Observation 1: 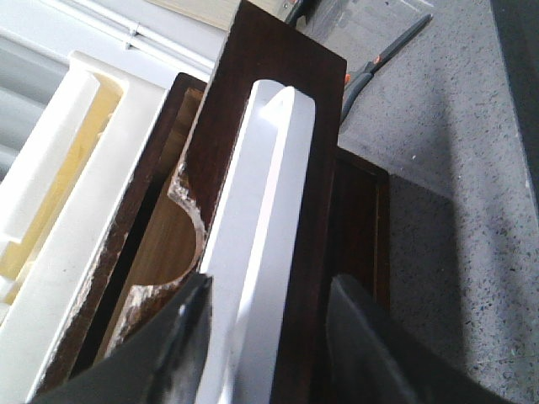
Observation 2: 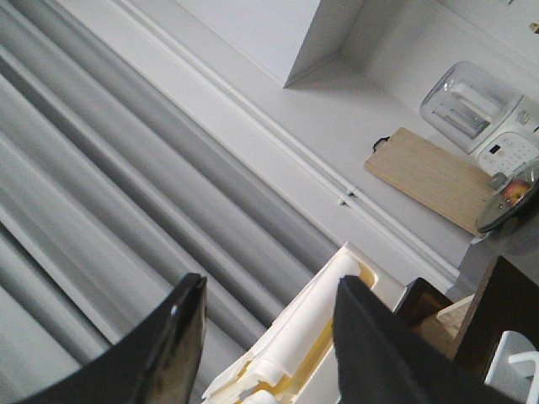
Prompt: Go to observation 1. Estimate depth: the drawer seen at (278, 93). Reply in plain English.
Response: The distance between the lens and the drawer seen at (278, 93) is 19.8cm.

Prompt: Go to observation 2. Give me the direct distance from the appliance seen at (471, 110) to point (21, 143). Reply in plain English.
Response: As the crow flies, the appliance seen at (471, 110) to point (21, 143) is 116.8cm.

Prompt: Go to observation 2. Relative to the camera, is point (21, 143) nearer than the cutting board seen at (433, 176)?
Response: Yes.

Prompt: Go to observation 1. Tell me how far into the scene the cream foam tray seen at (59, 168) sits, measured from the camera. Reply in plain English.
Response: The cream foam tray seen at (59, 168) appears at a camera distance of 26.0cm.

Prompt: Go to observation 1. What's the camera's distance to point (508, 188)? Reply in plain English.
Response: Along the camera's viewing axis, point (508, 188) is 26.2cm out.

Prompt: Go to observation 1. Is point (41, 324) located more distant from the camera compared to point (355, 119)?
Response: No.

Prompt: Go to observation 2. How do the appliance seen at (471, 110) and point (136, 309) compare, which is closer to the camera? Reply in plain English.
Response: Checking the appliance seen at (471, 110) against point (136, 309), the one with less depth is point (136, 309).

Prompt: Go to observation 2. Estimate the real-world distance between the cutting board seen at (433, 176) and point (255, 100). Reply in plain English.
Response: From the cutting board seen at (433, 176) to point (255, 100) it is 59.4cm.

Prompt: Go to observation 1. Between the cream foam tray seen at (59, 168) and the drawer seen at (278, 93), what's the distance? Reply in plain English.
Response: The straight-line distance between the cream foam tray seen at (59, 168) and the drawer seen at (278, 93) is 15.2cm.

